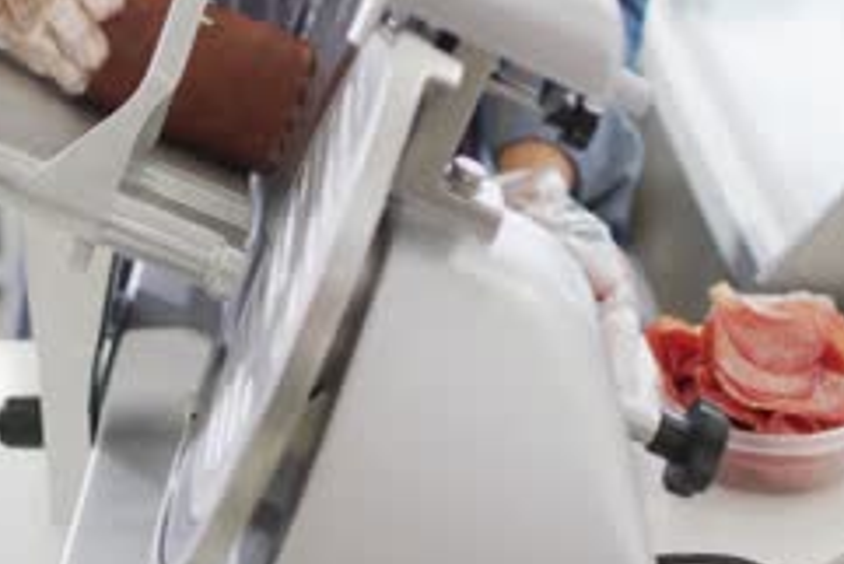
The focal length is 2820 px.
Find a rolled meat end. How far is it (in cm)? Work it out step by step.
Location: (215, 82)
Edges: (103, 26), (295, 120)
Span in the image = sqrt((295 - 103)**2 + (120 - 26)**2) = 214 px
True span ~ 12.9 cm
Distance = focal length * true span / span in the image = 2820 * 12.9 / 214 = 170.0 cm
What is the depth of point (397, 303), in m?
1.482
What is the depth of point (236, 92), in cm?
168.7
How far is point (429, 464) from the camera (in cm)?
149.8
